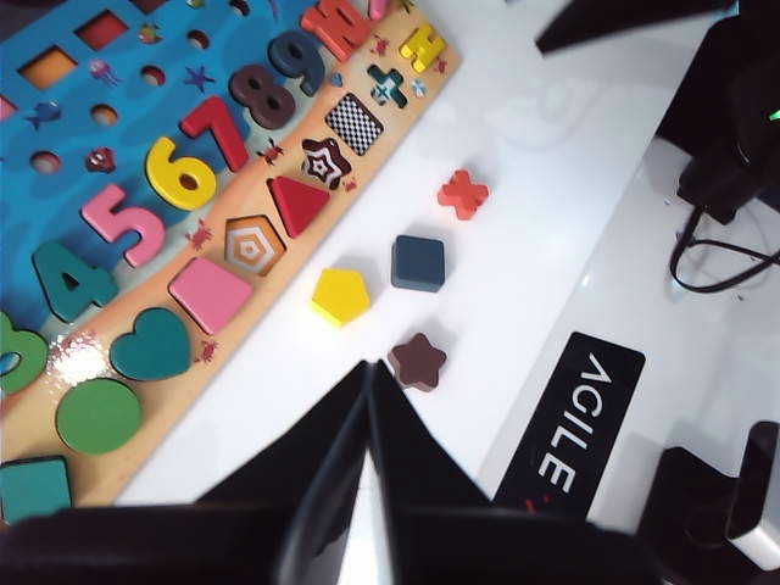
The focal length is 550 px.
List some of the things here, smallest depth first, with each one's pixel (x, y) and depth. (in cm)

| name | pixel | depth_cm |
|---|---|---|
| green circle block | [98, 416] | 30.5 |
| pink number five | [98, 212] | 32.5 |
| teal heart block | [157, 347] | 32.8 |
| pink trapezoid block | [211, 295] | 35.0 |
| yellow number six | [185, 183] | 36.2 |
| pink number five | [213, 115] | 37.7 |
| brown star block | [417, 363] | 38.4 |
| yellow pentagon block | [340, 296] | 38.6 |
| red triangle block | [297, 204] | 39.3 |
| dark blue square block | [418, 263] | 41.3 |
| red cross block | [466, 196] | 45.2 |
| wooden puzzle board | [385, 82] | 47.0 |
| yellow pentagon block | [423, 44] | 49.8 |

